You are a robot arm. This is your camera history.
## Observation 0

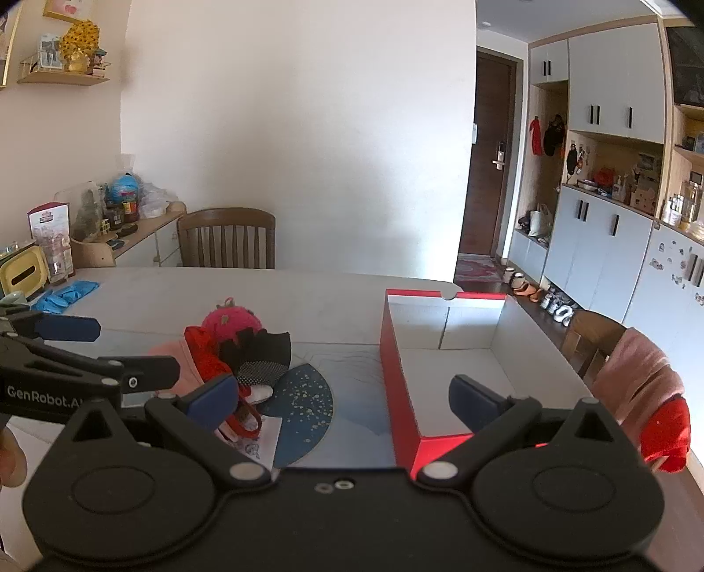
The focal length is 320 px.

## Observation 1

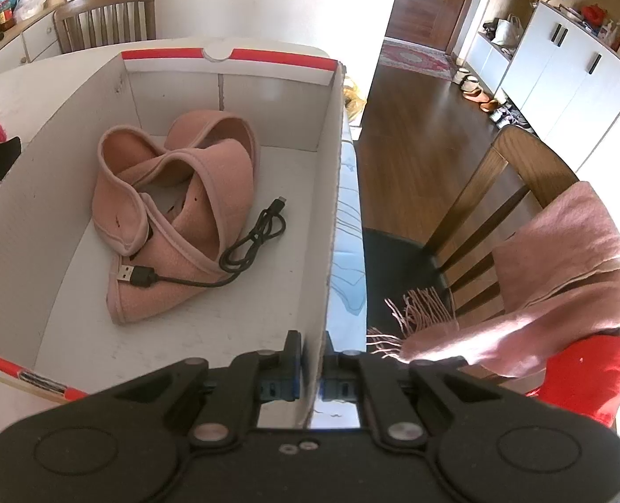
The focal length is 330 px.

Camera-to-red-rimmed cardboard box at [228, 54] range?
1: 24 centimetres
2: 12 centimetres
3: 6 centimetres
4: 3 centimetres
1: 24 centimetres
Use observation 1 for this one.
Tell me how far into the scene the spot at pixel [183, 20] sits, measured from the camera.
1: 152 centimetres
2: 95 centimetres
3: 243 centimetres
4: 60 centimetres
2: 95 centimetres
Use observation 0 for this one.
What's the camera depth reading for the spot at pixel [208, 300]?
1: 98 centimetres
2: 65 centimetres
2: 65 centimetres
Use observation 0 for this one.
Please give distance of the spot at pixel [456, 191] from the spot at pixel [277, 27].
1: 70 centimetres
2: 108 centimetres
2: 108 centimetres
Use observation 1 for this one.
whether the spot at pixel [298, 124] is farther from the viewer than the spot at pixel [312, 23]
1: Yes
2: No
2: No
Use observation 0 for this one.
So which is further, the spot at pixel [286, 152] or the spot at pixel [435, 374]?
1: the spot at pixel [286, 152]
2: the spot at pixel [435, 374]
1: the spot at pixel [286, 152]
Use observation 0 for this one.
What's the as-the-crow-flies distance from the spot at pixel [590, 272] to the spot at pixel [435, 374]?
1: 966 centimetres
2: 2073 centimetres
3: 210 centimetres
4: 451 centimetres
3: 210 centimetres
